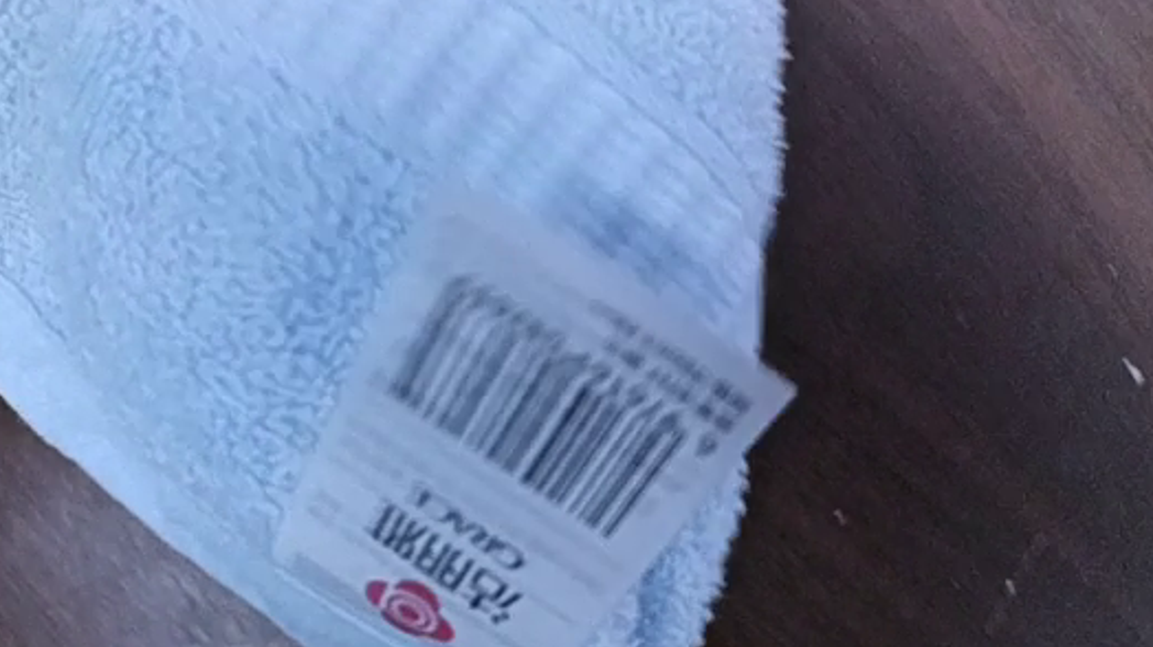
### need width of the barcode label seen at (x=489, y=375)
~1.5 cm

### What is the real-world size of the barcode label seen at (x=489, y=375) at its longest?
~3.0 cm

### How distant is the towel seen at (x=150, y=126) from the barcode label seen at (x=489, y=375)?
~5.5 cm

